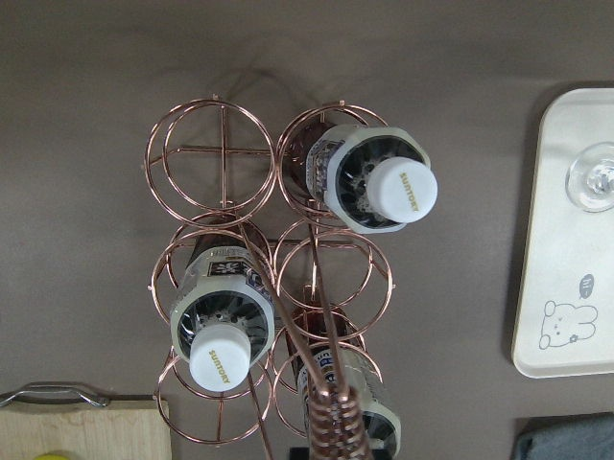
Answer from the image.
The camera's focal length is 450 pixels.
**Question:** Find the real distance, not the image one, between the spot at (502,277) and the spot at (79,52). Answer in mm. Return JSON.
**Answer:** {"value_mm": 450}

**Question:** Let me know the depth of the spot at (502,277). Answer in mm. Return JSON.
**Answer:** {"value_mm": 464}

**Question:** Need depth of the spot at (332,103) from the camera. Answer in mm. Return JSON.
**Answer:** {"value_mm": 398}

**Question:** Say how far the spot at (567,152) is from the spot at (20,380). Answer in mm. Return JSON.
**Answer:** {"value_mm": 593}

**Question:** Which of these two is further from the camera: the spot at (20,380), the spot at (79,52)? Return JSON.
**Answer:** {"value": "spot at (20,380)"}

